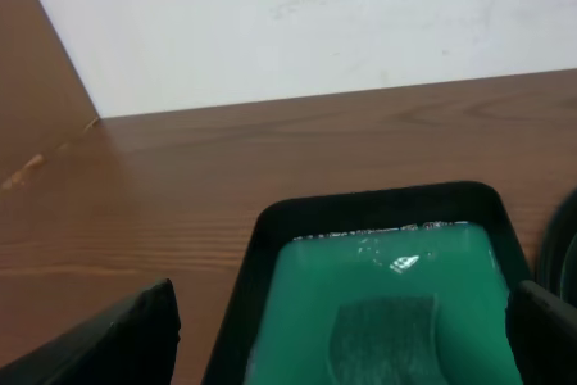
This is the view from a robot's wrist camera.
the black tray @ x=463, y=200 range from camera - 0.328 meters
lateral move to align with the black tray @ x=463, y=200 - right: 0.096 meters
